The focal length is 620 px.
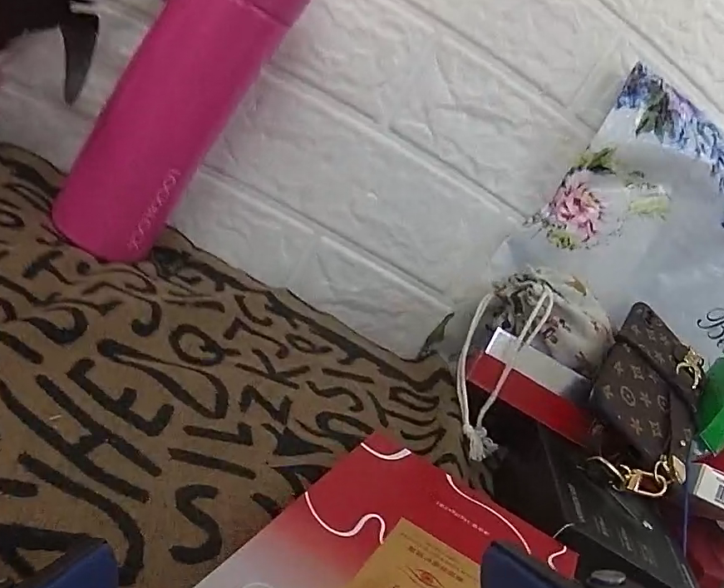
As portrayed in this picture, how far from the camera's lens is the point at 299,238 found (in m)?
0.393

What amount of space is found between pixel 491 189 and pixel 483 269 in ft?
0.176

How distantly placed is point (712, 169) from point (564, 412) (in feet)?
0.651

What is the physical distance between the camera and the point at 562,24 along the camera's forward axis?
1.145ft

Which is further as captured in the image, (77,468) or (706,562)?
(706,562)

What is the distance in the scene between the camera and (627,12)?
0.345 metres

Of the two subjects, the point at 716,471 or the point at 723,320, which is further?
the point at 723,320

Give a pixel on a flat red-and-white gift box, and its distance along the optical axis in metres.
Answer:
(342, 575), 0.167 metres

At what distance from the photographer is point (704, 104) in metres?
0.367

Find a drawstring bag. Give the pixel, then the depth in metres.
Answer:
[536,316], 0.331 metres

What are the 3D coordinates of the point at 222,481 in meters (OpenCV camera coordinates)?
(-0.048, 0.064, 0.203)

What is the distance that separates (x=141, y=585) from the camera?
0.489ft

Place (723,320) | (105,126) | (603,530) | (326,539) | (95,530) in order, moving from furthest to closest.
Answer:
1. (723,320)
2. (105,126)
3. (603,530)
4. (326,539)
5. (95,530)

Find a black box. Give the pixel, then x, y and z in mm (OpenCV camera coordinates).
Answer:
[615,524], at (118, 99, 251)

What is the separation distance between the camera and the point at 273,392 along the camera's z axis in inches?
10.75

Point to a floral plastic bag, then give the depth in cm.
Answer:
[723,233], 37.7 cm

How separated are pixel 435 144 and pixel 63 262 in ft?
0.745

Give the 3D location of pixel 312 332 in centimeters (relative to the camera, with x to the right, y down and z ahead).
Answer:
(-2.8, 2.2, 35.3)

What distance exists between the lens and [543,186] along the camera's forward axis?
38.5 centimetres

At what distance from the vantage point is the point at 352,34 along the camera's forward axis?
1.145ft

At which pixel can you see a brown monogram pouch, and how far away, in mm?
[644,382], 316 mm

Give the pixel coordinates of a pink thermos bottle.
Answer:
(191, 91)

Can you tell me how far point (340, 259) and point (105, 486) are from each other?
0.819 feet
